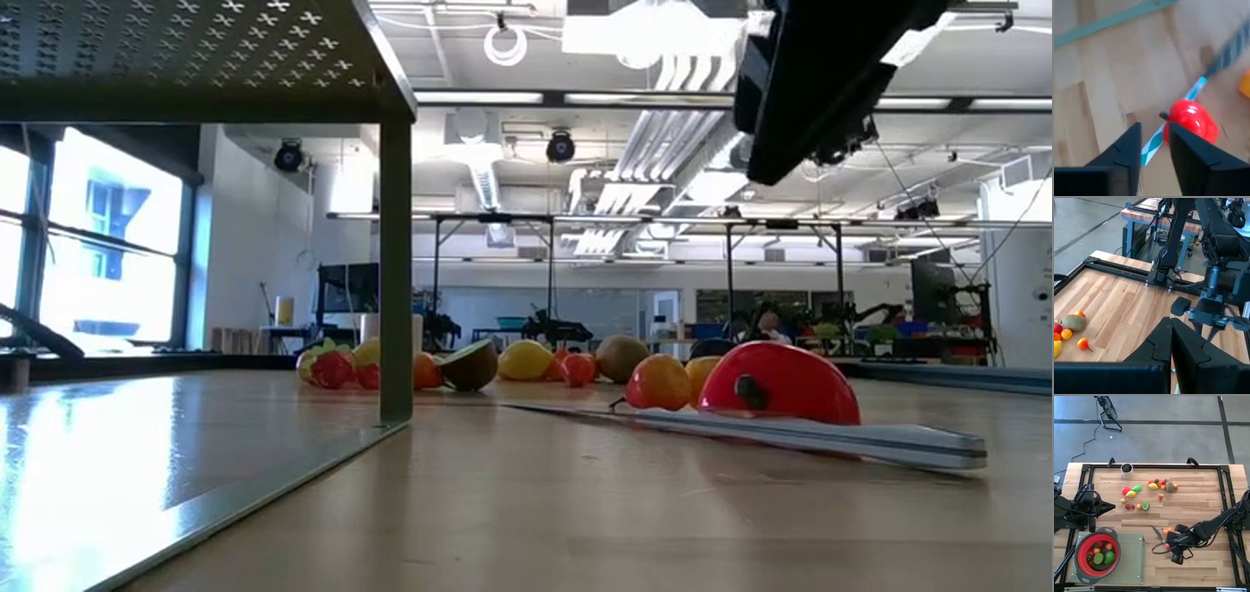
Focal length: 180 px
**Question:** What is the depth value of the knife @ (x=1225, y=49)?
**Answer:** I'd estimate 198 millimeters.

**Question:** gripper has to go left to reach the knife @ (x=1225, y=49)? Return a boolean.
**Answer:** False

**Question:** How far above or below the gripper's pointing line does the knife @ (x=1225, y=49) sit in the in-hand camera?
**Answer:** A correction of 38 millimeters up.

